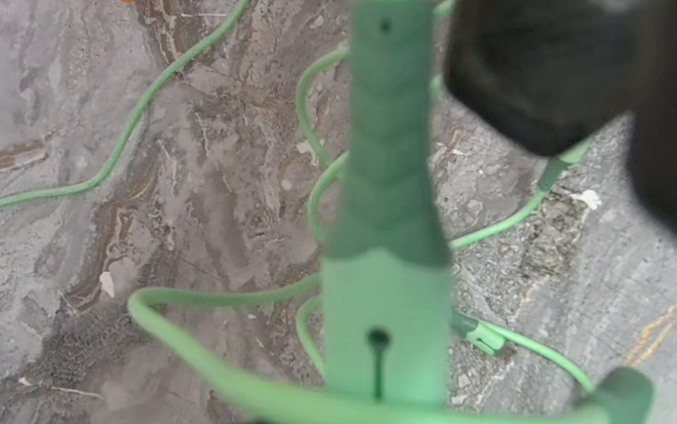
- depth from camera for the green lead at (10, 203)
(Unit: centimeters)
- 30.2 cm
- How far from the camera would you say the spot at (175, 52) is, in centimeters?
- 29.2 cm
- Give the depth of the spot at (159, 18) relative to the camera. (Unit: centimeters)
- 30.0 cm
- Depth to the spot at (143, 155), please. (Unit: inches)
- 11.2 in
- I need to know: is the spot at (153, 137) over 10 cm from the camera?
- yes
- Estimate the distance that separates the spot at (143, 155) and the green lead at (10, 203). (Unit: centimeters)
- 8.0 cm
